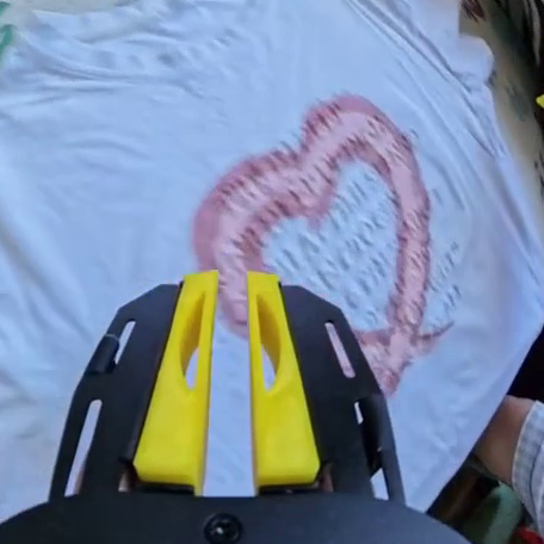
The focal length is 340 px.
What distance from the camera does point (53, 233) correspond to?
173 millimetres

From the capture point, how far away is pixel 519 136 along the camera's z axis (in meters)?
0.402

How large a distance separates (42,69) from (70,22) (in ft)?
0.146

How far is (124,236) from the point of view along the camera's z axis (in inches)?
7.53

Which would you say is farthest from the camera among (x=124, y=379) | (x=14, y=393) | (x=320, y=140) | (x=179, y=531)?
(x=320, y=140)

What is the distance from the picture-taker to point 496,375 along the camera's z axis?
0.366 m

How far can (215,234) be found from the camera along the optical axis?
21.4 centimetres

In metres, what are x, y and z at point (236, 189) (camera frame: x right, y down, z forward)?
(-0.023, -0.055, 0.219)

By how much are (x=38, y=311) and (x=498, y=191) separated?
0.463m

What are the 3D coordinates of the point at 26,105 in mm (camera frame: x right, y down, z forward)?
(-152, -106, 159)

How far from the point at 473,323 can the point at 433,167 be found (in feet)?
0.561

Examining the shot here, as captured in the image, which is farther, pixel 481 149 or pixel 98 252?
pixel 481 149

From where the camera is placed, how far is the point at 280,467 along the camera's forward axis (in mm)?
62

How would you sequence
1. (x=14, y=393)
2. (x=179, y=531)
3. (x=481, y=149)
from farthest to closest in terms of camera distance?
(x=481, y=149) > (x=14, y=393) > (x=179, y=531)

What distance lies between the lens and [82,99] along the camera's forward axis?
17.5 centimetres

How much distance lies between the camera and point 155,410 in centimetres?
7.0

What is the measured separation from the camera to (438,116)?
0.990 ft

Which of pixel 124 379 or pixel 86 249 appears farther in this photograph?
pixel 86 249

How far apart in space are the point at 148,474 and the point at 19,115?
21.7cm

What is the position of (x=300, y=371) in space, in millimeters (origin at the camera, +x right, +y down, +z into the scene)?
(7, 25, 83)

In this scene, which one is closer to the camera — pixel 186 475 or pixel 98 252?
pixel 186 475

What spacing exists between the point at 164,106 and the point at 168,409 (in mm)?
195

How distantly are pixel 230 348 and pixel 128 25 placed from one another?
23.9 cm
